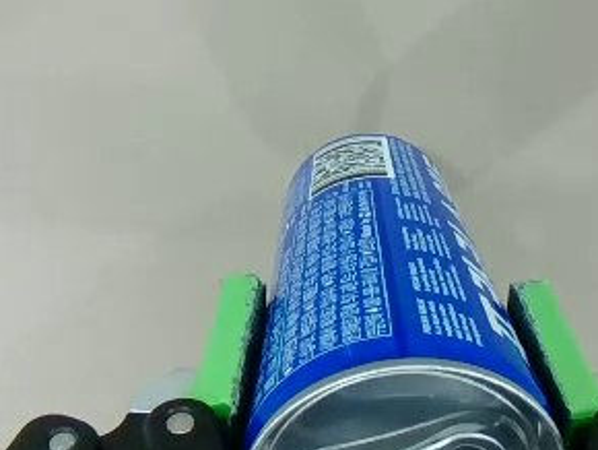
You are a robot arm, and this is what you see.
How much farther into the scene does point (386, 168) lie than point (497, 442) (centimetres)? Digits only.
=> 7.7
Estimate the distance from the camera to point (52, 399). (Unit: centimetres) Digits only.
=> 29.7
What's the z-distance of point (339, 27) from the camera (centimetres)? Digits only.
=> 24.6
How far does the camera sit from point (38, 448) (centimetres)? Digits only.
=> 10.0
Which is further into the scene, point (456, 281) or point (271, 246)?
=> point (271, 246)
Now find how far point (38, 448) is from point (52, 399). (Unit: centimetres) Digits only.
=> 21.2
